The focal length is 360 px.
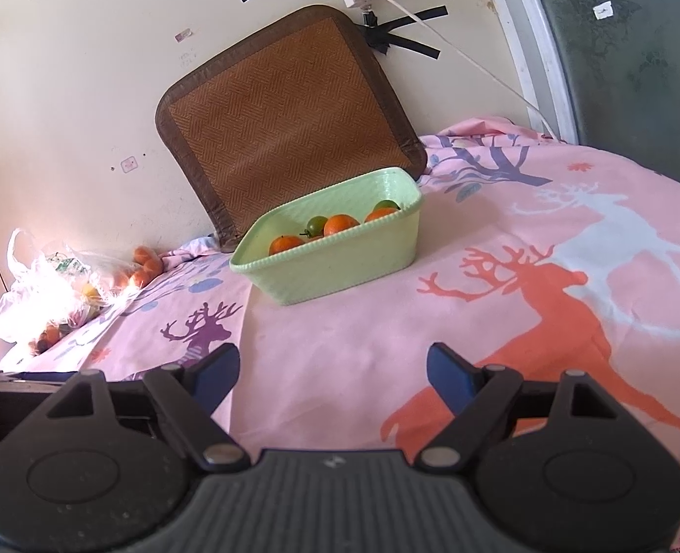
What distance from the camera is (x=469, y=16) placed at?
50.1 centimetres

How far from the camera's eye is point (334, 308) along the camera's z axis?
27.9 cm

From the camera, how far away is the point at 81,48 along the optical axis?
0.460 m

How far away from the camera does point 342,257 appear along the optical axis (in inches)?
10.78

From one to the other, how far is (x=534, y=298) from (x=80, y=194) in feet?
2.477

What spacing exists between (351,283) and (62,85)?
2.241 feet

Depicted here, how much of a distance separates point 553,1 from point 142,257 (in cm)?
82.0

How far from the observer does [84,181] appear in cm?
57.2

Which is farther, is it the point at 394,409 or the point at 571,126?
the point at 571,126

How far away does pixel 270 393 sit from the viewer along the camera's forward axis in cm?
22.1

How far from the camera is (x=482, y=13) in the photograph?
49.8 cm

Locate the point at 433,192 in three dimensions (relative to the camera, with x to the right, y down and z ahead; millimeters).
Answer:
(112, -100, 423)

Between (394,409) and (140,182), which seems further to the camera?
(140,182)

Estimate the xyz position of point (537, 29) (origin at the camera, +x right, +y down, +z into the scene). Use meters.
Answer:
(0.326, -0.397, 0.434)

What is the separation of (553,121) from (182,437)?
698 mm

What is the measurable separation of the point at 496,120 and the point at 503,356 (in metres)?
0.514

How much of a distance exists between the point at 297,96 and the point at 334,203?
9.73 inches

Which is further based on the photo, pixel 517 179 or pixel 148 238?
pixel 148 238

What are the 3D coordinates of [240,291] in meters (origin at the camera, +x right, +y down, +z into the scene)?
(-0.103, 0.016, 0.373)

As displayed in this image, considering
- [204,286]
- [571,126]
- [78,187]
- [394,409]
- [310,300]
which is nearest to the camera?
[394,409]

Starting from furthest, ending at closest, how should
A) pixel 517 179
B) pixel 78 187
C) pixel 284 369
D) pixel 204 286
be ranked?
1. pixel 78 187
2. pixel 204 286
3. pixel 517 179
4. pixel 284 369

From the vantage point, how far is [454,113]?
578 millimetres

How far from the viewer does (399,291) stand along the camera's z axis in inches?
10.40
